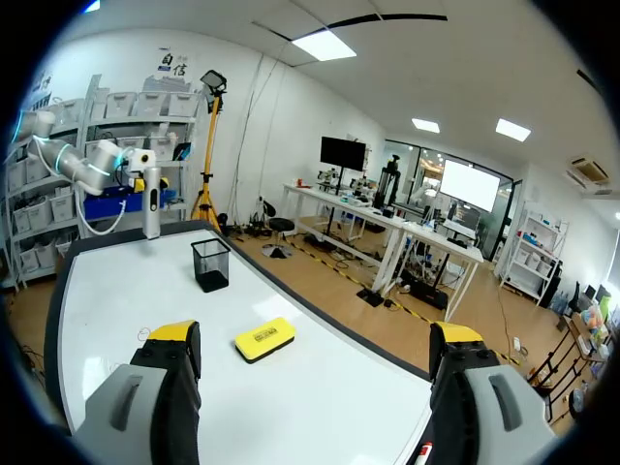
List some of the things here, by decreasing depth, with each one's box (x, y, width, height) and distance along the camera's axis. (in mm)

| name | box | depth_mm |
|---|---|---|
| black monitor | [321, 137, 44, 34] | 2370 |
| black stool | [263, 218, 31, 41] | 2122 |
| white desk | [280, 184, 125, 108] | 1765 |
| yellow tripod | [191, 70, 36, 162] | 1678 |
| white desk | [442, 220, 34, 20] | 1522 |
| white display screen | [440, 160, 60, 52] | 1464 |
| white desk | [382, 223, 101, 98] | 1300 |
| black mesh pen holder | [191, 238, 40, 55] | 395 |
| yellow whiteboard eraser | [234, 318, 61, 45] | 293 |

